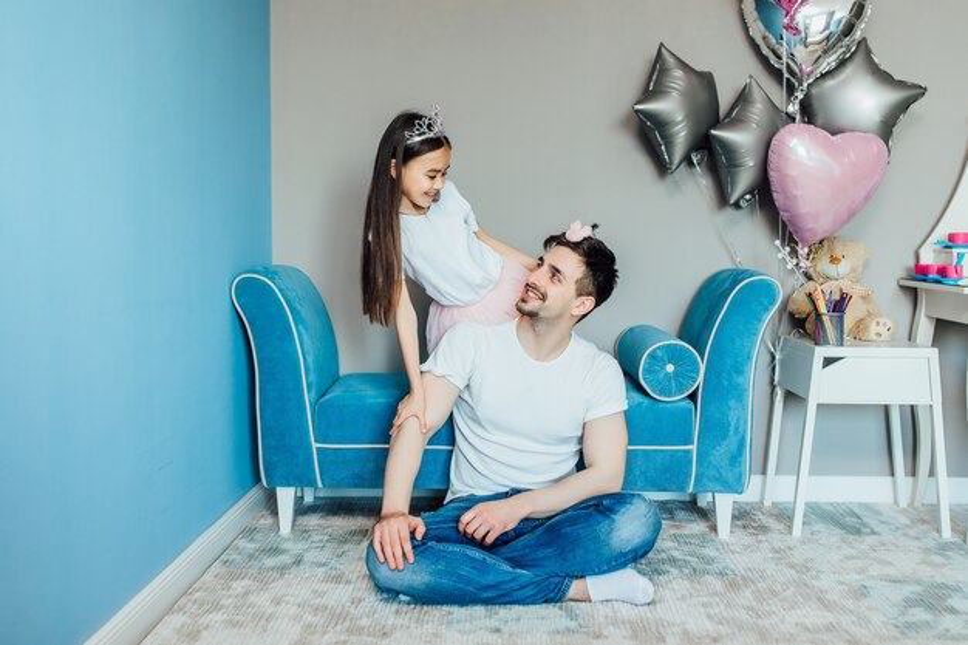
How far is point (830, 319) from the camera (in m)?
2.512
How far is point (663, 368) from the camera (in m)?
2.350
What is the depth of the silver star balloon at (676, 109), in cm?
259.6
